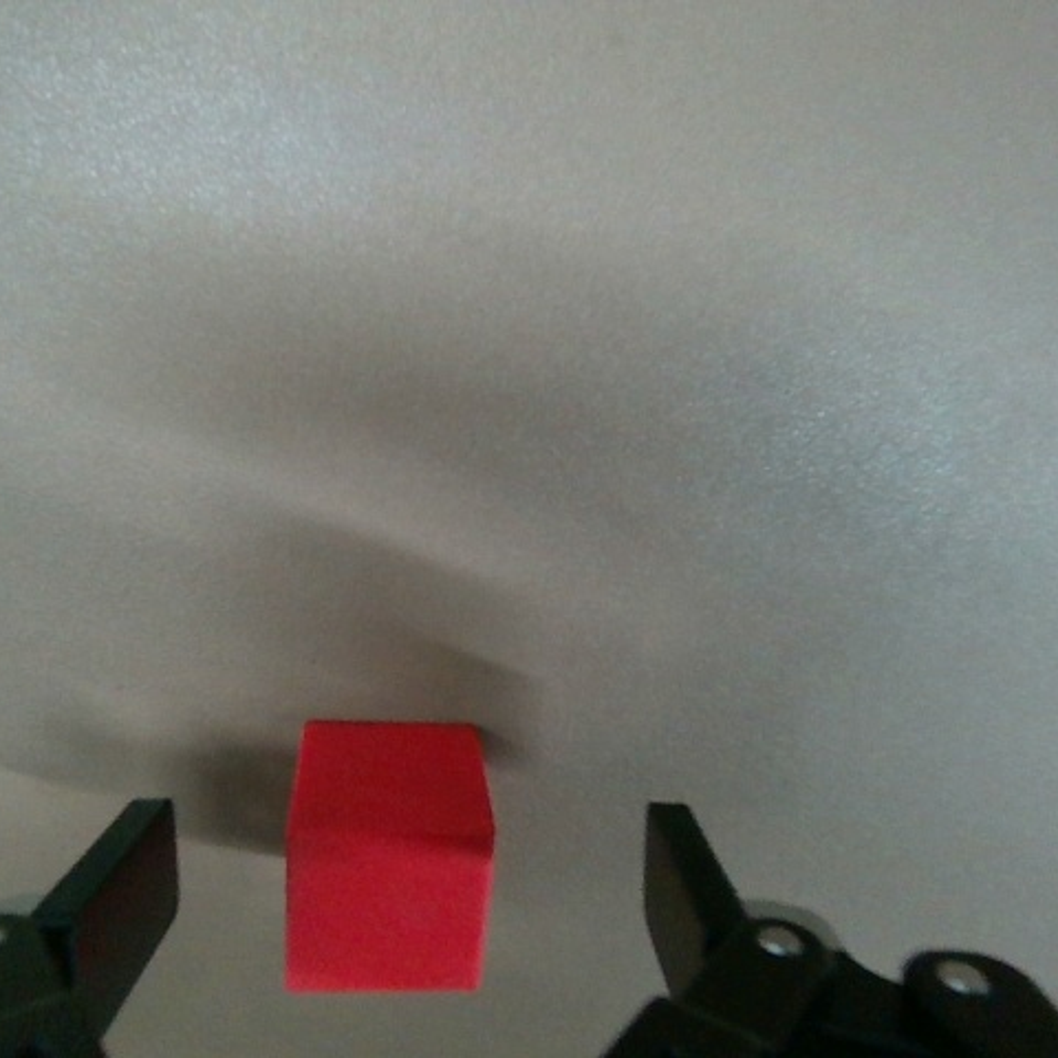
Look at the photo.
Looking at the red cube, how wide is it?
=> 1.3 in
